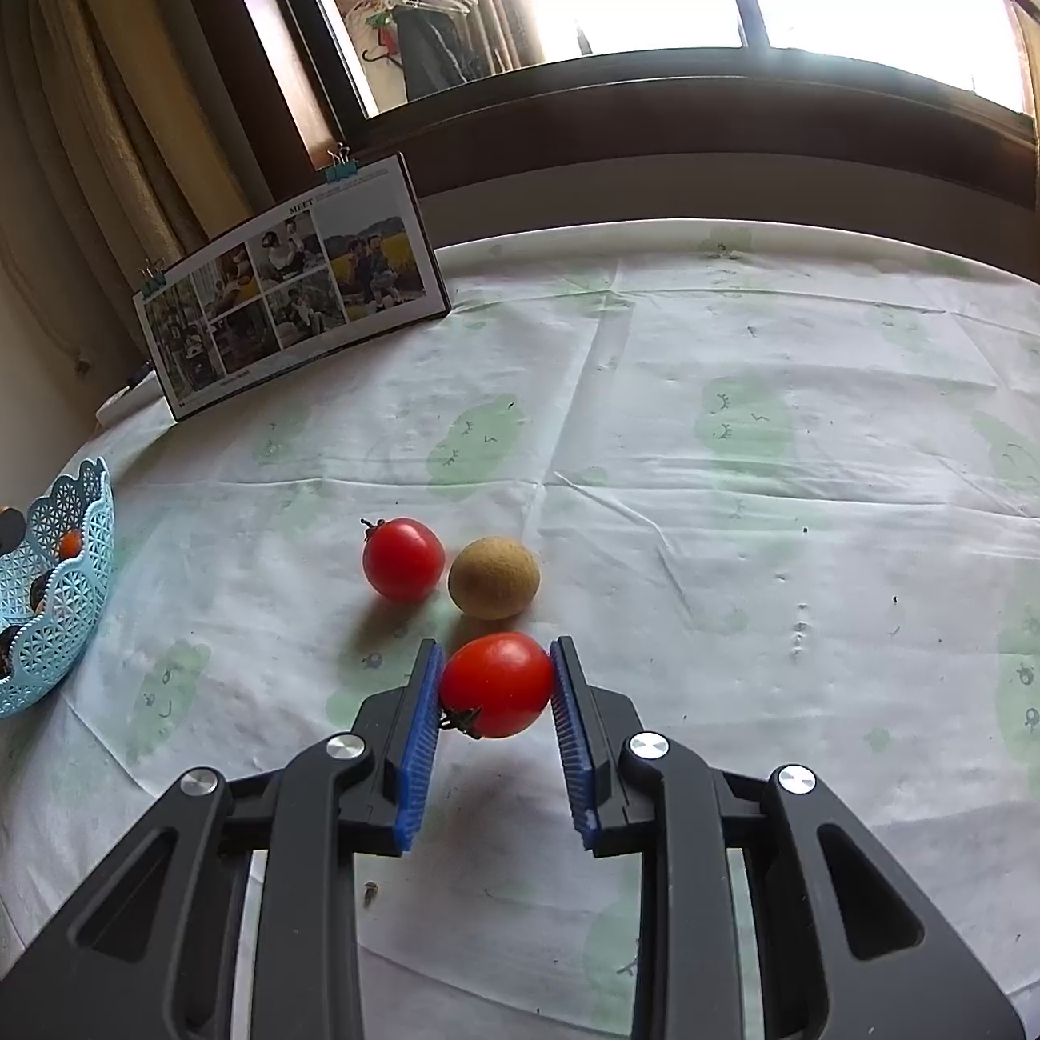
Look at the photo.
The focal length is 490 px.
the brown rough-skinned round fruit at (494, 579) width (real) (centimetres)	2.8
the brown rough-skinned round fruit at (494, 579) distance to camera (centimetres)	14.8
